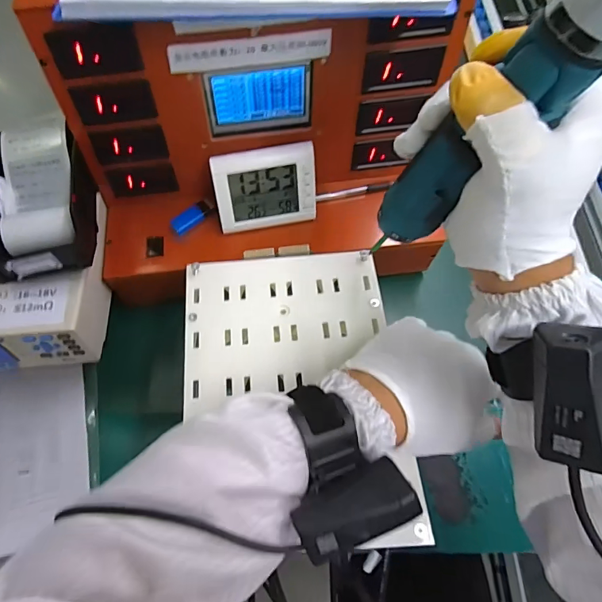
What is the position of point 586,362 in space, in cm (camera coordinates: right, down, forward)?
(12.1, 2.6, 19.8)

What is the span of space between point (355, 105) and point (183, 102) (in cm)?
18.1

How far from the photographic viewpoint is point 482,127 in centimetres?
18.8

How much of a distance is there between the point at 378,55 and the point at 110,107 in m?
0.27

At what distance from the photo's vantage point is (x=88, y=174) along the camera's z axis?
463 mm

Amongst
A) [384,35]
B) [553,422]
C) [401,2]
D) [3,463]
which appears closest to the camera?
[553,422]

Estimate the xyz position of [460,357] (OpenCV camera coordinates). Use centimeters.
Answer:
(11.1, 3.9, 32.0)

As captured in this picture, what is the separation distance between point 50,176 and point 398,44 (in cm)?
38.6

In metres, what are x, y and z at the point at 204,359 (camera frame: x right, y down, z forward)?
(-0.083, 0.049, 0.356)

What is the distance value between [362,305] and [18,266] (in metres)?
0.33

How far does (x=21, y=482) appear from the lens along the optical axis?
448 millimetres

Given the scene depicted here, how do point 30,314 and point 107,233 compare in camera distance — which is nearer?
point 30,314

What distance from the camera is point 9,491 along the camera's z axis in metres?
0.44

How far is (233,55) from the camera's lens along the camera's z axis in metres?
0.38

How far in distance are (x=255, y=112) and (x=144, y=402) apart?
14.01 inches

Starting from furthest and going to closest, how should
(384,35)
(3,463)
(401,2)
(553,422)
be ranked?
1. (3,463)
2. (384,35)
3. (401,2)
4. (553,422)

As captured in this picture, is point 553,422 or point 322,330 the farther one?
point 322,330

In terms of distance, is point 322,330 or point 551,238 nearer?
point 551,238

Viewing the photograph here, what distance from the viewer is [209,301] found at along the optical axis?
14.88 inches

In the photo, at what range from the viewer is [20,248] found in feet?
1.36

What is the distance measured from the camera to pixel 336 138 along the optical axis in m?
0.47

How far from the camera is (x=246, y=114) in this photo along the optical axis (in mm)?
442

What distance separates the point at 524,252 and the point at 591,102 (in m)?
0.07
